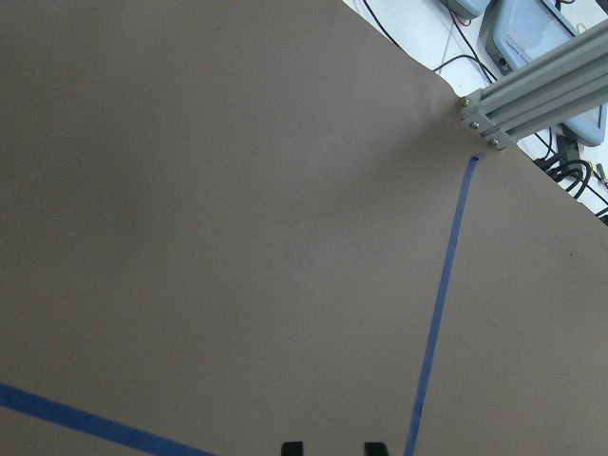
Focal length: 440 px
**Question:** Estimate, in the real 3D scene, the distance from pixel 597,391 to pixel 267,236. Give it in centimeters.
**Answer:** About 43.1 cm.

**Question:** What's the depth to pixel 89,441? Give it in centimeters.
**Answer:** About 23.9 cm.

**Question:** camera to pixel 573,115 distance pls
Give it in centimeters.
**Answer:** About 40.6 cm.

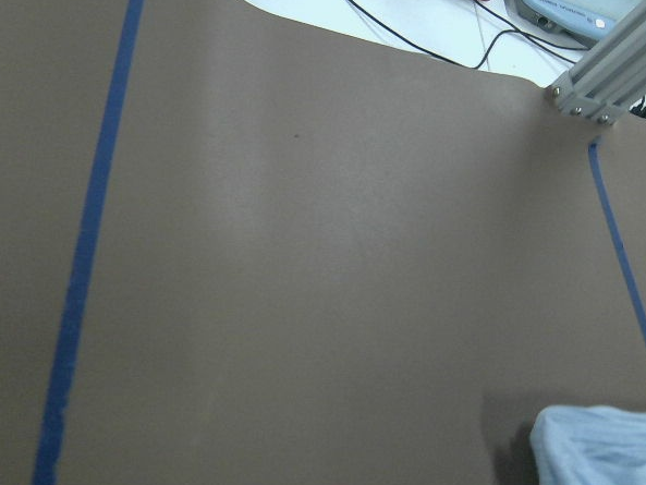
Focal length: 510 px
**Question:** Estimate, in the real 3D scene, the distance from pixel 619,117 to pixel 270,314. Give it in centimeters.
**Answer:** About 39.2 cm.

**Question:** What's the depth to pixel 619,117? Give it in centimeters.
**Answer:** About 47.7 cm.

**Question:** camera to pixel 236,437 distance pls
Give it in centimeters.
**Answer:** About 25.8 cm.

